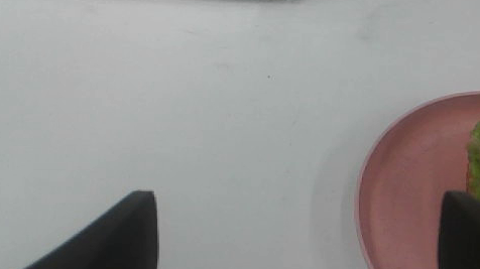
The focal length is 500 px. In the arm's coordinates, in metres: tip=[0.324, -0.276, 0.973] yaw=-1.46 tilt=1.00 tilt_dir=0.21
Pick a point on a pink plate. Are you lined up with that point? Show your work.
Pink plate: at (410, 206)
Where the gripper would land if it went straight down: below the image
Error right in the image ≈ 0.053 m
Error up in the image ≈ 0.106 m
Image right, in the arm's axes = (cos(yaw), sin(yaw)) = (cos(-1.46), sin(-1.46)) = (0.111, -0.994)
Image up, in the arm's axes = (-sin(yaw), cos(yaw)) = (0.994, 0.111)
Move = error right × image right + error up × image up = 0.053 × (0.111, -0.994) + 0.106 × (0.994, 0.111) = (0.111, -0.041) m
Goal = tip + move = (0.324, -0.276) + (0.111, -0.041) = (0.435, -0.317) m
Distance to move = √(0.111² + (-0.041)²) = 0.118 m
Lined up (within 0.02 m)? 0.118 ≥ 0.02, so no
